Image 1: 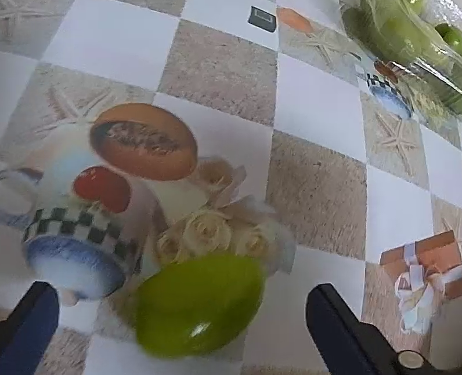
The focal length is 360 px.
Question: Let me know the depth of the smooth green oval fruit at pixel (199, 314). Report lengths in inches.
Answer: The smooth green oval fruit at pixel (199, 314) has a depth from the camera of 4 inches.

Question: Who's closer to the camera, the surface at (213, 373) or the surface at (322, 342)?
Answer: Of the surface at (213, 373) and the surface at (322, 342), the lower depth value goes to the surface at (322, 342).

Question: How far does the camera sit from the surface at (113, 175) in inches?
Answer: The camera is separated from the surface at (113, 175) by 6 inches.

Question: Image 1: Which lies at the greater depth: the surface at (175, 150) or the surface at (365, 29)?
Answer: Measured from the camera, the farther of the surface at (175, 150) and the surface at (365, 29) is the surface at (365, 29).

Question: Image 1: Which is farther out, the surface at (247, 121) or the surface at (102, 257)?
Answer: Of the surface at (247, 121) and the surface at (102, 257), the more remote from the camera is the surface at (247, 121).

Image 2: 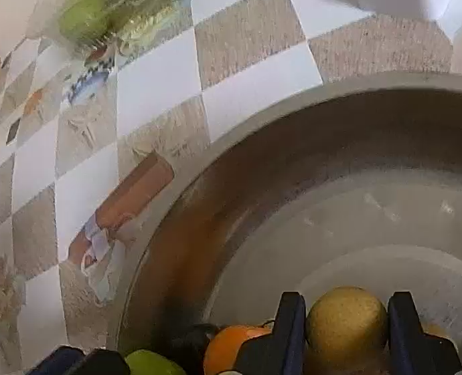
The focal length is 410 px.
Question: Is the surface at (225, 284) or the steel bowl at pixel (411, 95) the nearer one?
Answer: Checking the surface at (225, 284) against the steel bowl at pixel (411, 95), the one with less depth is the steel bowl at pixel (411, 95).

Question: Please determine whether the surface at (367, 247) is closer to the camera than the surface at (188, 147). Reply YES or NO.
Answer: YES

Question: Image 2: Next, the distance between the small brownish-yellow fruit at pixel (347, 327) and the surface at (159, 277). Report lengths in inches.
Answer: The estimated distance from the surface at (159, 277) to the small brownish-yellow fruit at pixel (347, 327) is 4 inches.

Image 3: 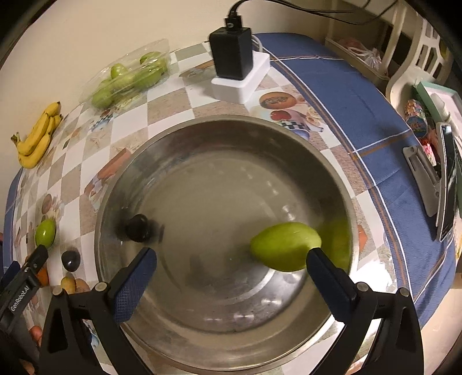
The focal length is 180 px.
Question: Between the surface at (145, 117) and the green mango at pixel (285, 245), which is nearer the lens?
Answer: Of the green mango at pixel (285, 245) and the surface at (145, 117), the shallower in depth is the green mango at pixel (285, 245).

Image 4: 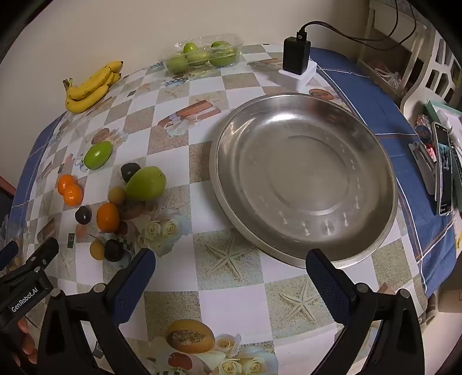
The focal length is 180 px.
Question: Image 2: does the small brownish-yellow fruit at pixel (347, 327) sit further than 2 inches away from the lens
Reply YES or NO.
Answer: YES

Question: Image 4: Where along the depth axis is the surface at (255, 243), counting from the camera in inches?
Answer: In camera coordinates, the surface at (255, 243) has a depth of 6 inches.

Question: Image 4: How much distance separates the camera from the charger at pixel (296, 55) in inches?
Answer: The depth of the charger at pixel (296, 55) is 9 inches.

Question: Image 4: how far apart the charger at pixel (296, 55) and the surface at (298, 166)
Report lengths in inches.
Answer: The charger at pixel (296, 55) and the surface at (298, 166) are 8 inches apart.

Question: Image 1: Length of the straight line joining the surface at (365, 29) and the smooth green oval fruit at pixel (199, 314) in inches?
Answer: The distance from the surface at (365, 29) to the smooth green oval fruit at pixel (199, 314) is 11 inches.

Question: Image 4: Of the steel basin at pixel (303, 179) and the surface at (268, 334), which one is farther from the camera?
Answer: Of the surface at (268, 334) and the steel basin at pixel (303, 179), the camera is farther from the steel basin at pixel (303, 179).

